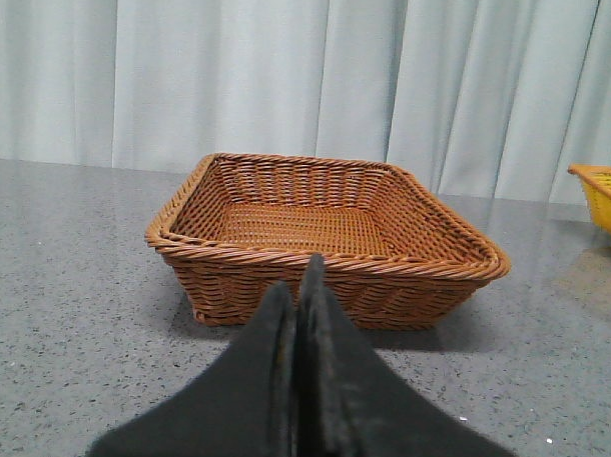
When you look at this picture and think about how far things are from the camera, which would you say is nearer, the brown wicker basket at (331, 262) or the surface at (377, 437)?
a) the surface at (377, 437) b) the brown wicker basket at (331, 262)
a
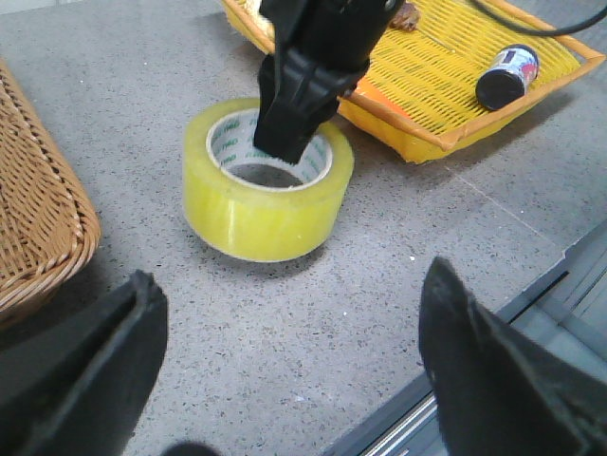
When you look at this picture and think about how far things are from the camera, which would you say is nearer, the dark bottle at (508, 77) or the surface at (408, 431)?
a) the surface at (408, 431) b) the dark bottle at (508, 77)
a
